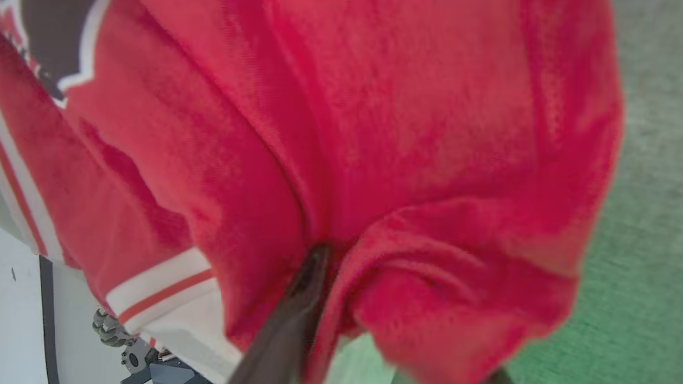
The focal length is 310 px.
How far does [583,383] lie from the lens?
7.4 centimetres

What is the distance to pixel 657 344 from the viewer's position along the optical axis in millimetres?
64

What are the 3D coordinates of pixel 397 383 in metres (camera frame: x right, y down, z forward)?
(0.018, 0.063, 0.101)

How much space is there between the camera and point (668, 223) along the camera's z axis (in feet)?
0.199

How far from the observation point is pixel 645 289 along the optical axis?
0.211ft

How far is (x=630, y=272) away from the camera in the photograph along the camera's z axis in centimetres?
6.6

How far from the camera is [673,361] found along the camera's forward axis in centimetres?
6.3

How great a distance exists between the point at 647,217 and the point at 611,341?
1.22 inches

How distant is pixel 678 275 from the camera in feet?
0.197

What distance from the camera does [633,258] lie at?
65mm

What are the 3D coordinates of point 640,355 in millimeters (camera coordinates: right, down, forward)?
(70, 38, 66)
